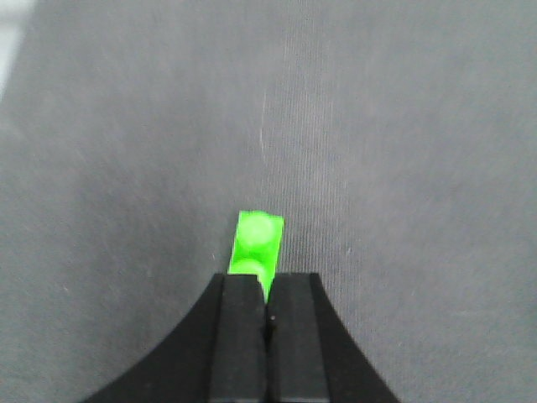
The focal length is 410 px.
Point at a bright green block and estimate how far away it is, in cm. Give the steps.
Position in the image: (260, 230)
Endpoints: (233, 250), (276, 258)
Size in the image = √((276 − 233)² + (258 − 250)²) = 44 px
Physical size ≈ 3.0 cm
Distance = focal length × physical size / size in the image = 410 × 3.0 / 44 = 28.0 cm
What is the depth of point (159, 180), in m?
0.334
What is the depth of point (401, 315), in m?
0.293
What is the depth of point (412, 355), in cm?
28.5
